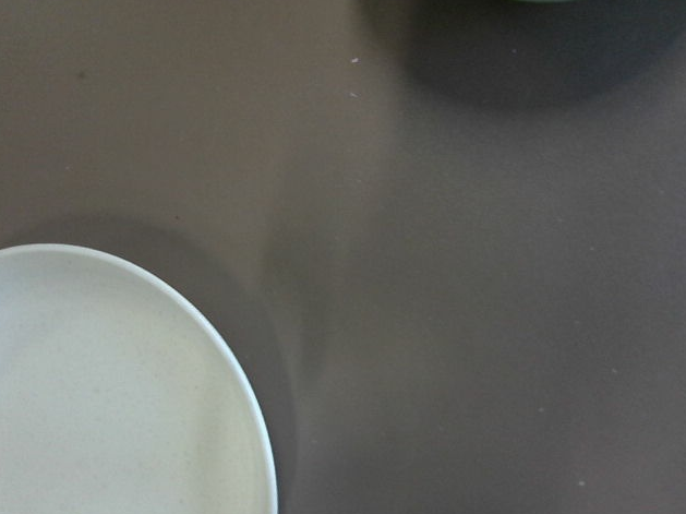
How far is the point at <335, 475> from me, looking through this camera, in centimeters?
Roughly 21.3 centimeters.
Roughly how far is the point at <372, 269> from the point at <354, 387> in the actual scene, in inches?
approx 2.0 inches
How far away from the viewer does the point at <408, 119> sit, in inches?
Maybe 8.2 inches.
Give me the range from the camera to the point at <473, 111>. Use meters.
Depth: 0.203 meters.
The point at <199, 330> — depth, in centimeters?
The camera is 20.7 centimeters from the point at <199, 330>.
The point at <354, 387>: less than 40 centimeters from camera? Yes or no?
yes
